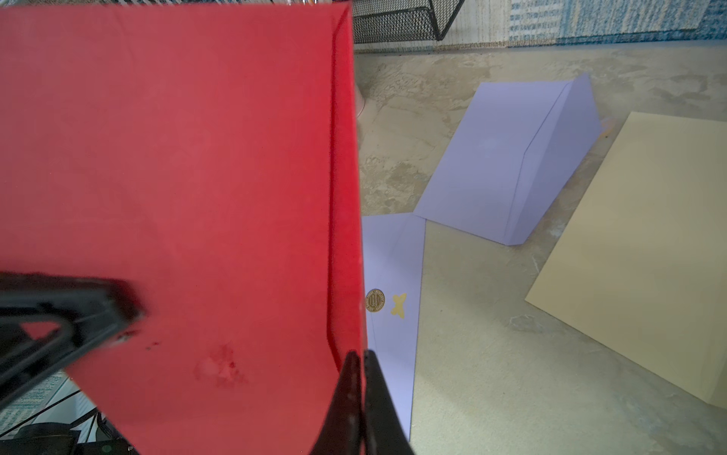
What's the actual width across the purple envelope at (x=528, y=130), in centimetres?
14.9cm
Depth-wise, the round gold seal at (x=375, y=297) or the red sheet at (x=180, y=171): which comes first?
The red sheet
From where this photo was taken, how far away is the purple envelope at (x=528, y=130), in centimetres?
31.2cm
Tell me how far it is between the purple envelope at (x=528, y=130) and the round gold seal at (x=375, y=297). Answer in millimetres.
266mm
